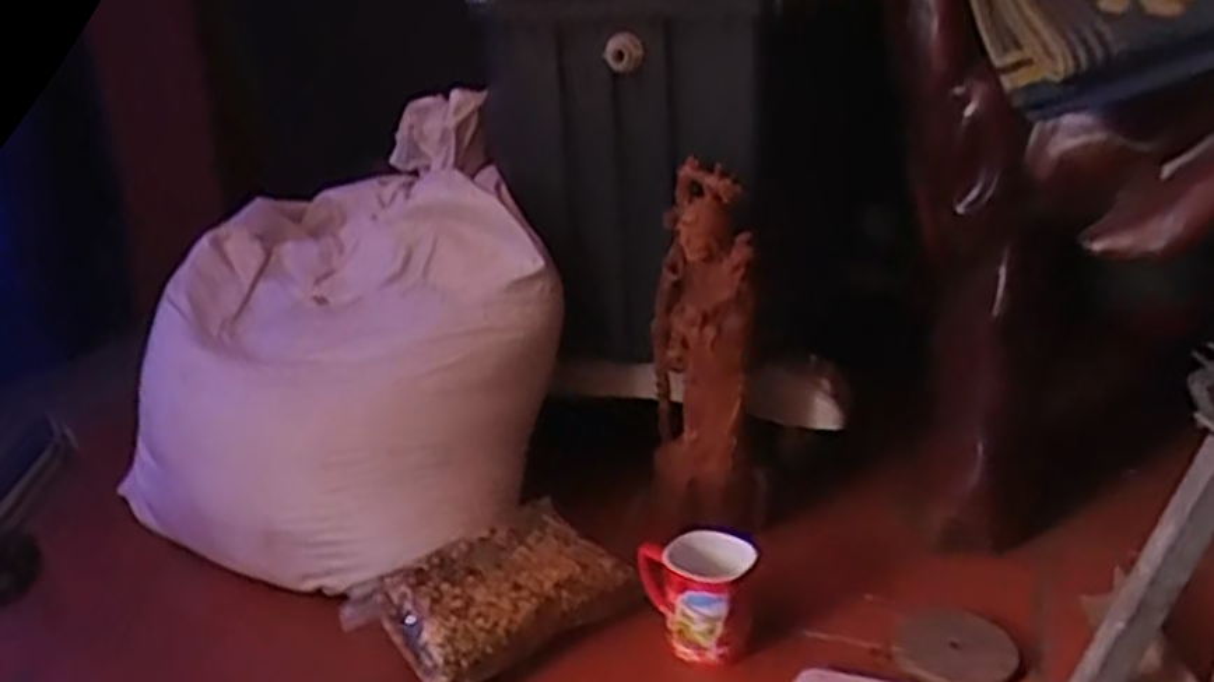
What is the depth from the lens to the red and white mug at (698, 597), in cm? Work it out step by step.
Edge pixels: (700, 528), (700, 664)
Physical size across the line of sight ≈ 11.5 cm
Size in pixels = 664 - 528 = 136 px
Focal length ≈ 1070 px
Distance from the camera = focal length × physical size / size in pixels = 1070 × 11.5 / 136 = 90.5 cm
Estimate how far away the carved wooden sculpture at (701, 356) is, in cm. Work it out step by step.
Edge pixels: (721, 166), (696, 511)
Physical size across the line of sight ≈ 33.2 cm
Size in pixels = √((721 - 696)² + (511 - 166)²) = 346 px
Distance from the camera = focal length × physical size / size in pixels = 1070 × 33.2 / 346 = 102.7 cm
